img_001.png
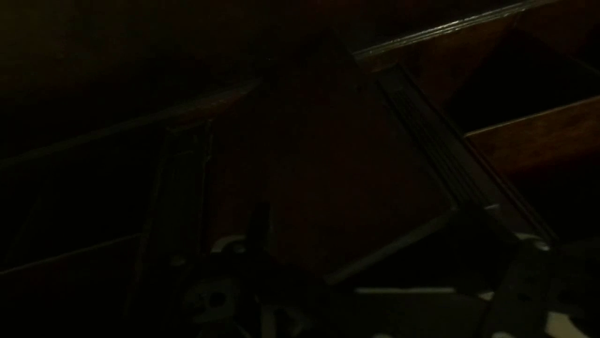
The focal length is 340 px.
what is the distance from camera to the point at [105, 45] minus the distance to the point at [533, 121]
~4.2 cm
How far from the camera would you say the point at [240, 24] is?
~29.8 cm
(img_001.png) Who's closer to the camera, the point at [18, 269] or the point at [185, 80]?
the point at [18, 269]
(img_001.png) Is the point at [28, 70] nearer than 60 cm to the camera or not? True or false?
true
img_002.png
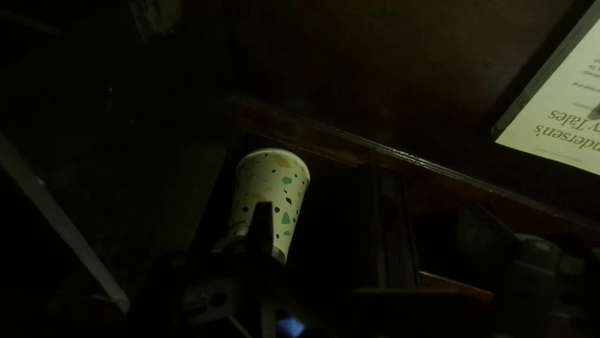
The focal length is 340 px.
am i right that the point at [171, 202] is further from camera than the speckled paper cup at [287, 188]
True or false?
false
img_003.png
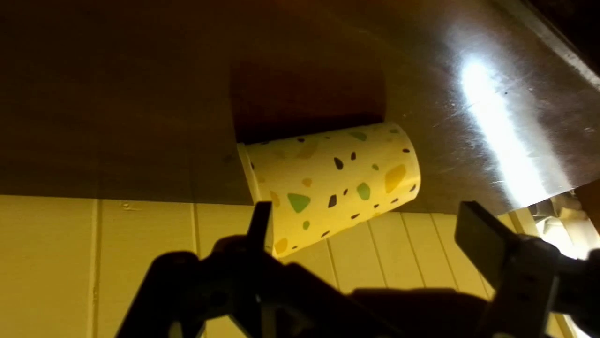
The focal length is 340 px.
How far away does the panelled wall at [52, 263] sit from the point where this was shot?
~25.6 cm
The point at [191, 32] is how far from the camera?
~14.4 cm
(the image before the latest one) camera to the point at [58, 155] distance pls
~11.9 cm
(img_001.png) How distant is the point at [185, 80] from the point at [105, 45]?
~6.8 cm
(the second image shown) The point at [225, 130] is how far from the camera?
~31.6 cm
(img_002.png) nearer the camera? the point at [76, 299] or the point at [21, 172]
the point at [21, 172]
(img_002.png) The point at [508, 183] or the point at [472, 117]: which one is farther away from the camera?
the point at [508, 183]
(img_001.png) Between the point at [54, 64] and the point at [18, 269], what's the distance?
~16.8 cm
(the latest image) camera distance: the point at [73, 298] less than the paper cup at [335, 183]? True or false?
false
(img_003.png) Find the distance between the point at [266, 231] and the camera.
~12.3 cm
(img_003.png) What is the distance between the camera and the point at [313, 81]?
~19.3 cm
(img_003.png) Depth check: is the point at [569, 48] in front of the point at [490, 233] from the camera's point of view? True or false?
false
